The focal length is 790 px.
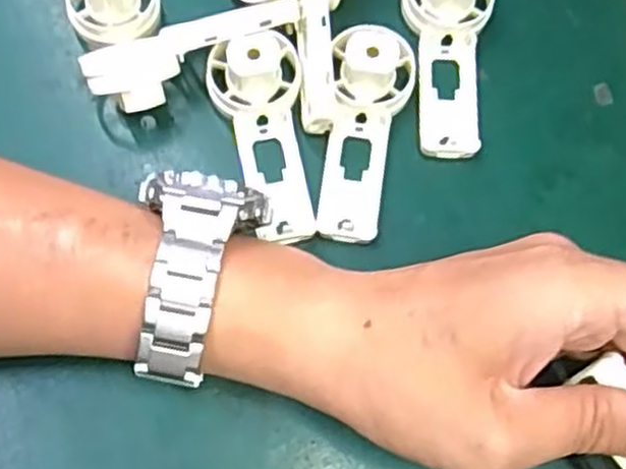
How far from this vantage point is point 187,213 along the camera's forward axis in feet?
0.866

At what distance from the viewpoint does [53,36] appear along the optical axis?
1.154 ft

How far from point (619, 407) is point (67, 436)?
195 millimetres

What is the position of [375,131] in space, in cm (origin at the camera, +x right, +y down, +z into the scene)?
(2.6, -4.4, 34.1)

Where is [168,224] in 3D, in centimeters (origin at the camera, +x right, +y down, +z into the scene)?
(-4.8, -0.3, 26.3)

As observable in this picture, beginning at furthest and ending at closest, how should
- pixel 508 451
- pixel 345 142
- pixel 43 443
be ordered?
pixel 345 142, pixel 43 443, pixel 508 451

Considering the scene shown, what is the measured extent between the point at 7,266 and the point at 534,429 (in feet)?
0.570

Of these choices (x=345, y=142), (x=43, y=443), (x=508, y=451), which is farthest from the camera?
(x=345, y=142)

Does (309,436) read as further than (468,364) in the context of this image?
Yes

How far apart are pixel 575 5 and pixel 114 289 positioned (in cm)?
25.3

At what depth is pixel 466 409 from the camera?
0.236 meters

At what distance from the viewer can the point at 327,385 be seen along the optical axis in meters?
0.254

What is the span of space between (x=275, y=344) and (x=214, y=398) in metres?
0.063

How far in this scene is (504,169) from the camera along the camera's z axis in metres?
0.344

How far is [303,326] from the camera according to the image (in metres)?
0.254

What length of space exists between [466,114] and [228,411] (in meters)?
0.163

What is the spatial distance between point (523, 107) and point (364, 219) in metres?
0.091

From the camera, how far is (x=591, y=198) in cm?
34.2

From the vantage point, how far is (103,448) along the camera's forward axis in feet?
0.964

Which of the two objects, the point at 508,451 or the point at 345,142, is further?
the point at 345,142

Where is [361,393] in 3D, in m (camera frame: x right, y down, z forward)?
(0.015, 0.050, 0.248)

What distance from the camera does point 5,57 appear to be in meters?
0.347
